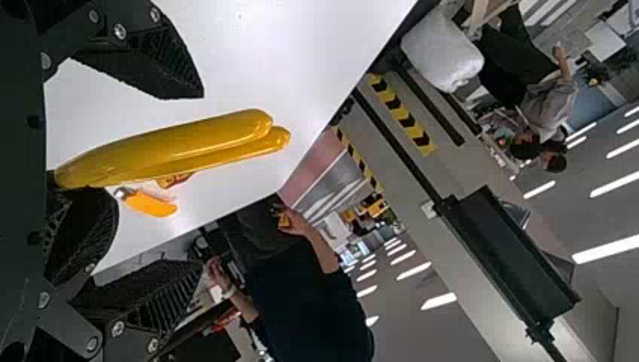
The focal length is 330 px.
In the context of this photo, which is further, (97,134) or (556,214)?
(556,214)

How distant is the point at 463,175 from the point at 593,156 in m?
6.902

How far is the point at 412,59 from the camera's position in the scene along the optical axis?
2.404 meters

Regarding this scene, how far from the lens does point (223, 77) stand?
16.02 inches

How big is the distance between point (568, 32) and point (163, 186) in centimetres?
751.2

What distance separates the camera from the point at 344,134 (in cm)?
307.1

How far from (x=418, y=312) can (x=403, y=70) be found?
14.878 ft

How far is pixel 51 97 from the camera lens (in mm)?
289

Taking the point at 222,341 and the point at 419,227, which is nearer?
the point at 222,341

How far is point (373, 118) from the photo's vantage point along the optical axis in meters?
1.896

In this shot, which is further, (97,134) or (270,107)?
(270,107)

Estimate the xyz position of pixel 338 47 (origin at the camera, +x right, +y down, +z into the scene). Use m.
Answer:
(0.029, -0.204, 0.503)

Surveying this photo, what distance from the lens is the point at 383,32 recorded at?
54.3 centimetres

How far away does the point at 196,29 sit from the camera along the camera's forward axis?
1.050ft

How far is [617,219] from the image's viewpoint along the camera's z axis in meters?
4.084

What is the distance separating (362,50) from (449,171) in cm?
223.7

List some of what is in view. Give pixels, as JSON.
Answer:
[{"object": "yellow-handled pliers", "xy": [174, 142]}]

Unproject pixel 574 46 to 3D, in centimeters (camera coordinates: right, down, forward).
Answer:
(444.7, -232.9, 564.0)
